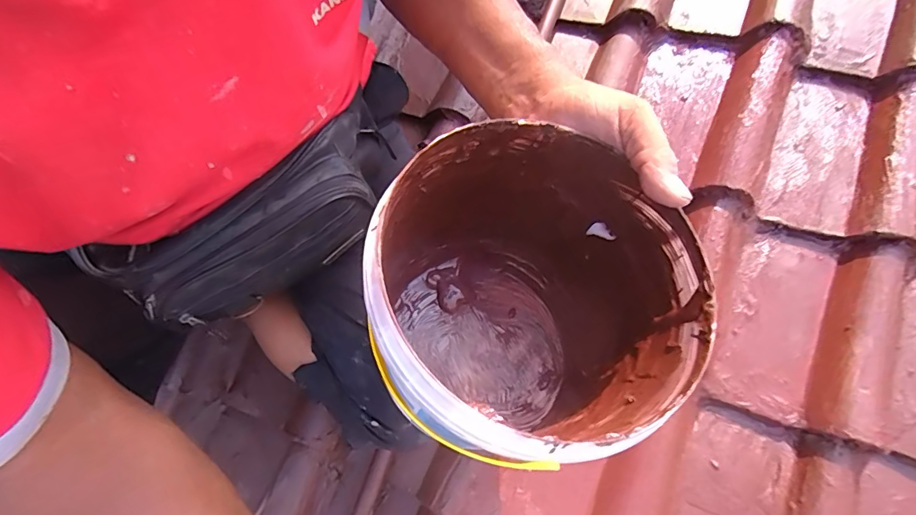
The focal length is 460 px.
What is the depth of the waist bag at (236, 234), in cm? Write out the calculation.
Edges: (85, 272), (371, 116)
True size: about 26.1 cm
Apparent size = sqrt((371 - 85)^2 + (272 - 116)^2) = 326 px
Depth = focal length * true size / apparent size = 460 * 26.1 / 326 = 36.8 cm
